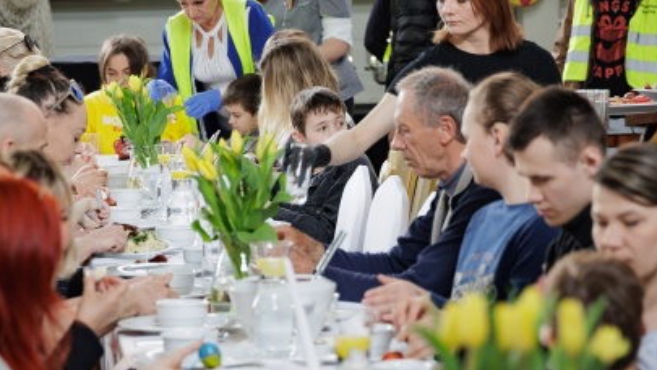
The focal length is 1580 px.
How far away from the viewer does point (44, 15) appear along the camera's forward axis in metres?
11.3

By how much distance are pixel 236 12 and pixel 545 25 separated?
495 cm

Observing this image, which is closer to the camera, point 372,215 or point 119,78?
point 372,215

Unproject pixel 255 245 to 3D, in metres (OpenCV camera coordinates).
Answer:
(-0.15, 0.13, 3.27)

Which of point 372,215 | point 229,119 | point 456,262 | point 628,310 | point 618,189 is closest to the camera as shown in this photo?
point 628,310

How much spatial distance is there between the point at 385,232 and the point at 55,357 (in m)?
1.81

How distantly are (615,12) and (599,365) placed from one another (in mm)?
6574

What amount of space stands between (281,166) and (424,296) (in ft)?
3.22

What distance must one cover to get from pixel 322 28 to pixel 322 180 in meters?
2.62

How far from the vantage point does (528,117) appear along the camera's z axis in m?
3.08

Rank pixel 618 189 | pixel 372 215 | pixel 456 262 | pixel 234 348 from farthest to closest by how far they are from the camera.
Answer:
pixel 372 215, pixel 456 262, pixel 234 348, pixel 618 189

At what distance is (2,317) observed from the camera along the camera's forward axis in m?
2.38

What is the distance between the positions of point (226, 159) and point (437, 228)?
0.69 metres

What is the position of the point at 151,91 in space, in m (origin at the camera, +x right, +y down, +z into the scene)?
(-0.77, -0.40, 6.86)

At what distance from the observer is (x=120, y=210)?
5156 millimetres

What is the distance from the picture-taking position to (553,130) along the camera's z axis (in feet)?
9.98

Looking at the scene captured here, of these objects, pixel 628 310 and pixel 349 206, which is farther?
pixel 349 206

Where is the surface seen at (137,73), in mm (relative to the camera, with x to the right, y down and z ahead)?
(-900, -522, 7440)

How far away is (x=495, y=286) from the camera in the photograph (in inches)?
133

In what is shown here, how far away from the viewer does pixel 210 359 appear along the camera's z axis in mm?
2849

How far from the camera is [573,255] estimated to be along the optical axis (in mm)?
2292

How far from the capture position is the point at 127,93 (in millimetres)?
6233

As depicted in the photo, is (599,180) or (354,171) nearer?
(599,180)
